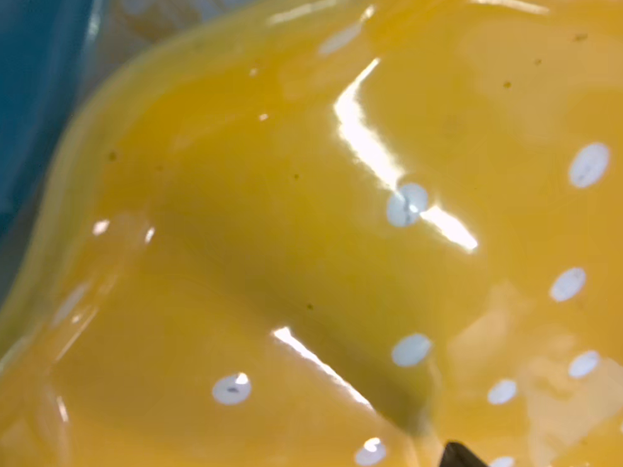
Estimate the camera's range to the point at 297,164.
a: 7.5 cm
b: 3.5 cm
a
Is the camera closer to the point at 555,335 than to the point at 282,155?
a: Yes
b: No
b
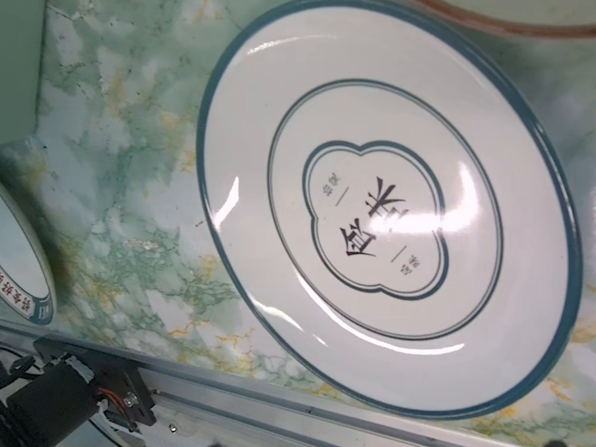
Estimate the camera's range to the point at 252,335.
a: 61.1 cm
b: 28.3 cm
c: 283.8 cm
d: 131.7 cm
b
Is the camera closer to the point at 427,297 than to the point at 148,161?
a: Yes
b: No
a
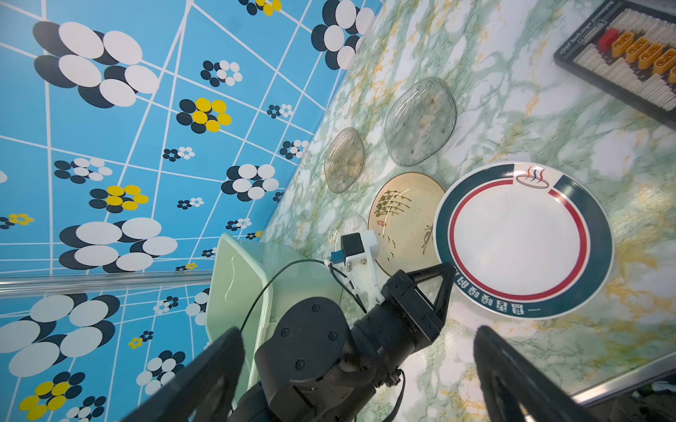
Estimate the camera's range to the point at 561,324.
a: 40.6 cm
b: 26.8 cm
b
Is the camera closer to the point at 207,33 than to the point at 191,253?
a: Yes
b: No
a
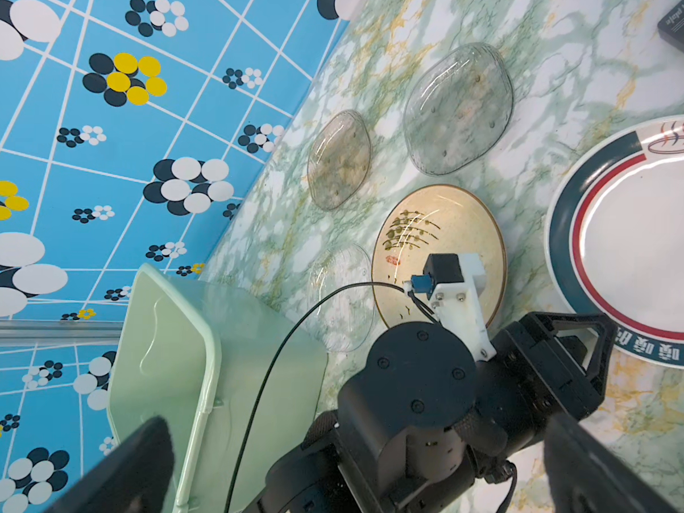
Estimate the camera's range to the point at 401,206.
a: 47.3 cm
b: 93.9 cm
a
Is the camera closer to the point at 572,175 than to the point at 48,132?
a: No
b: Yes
b
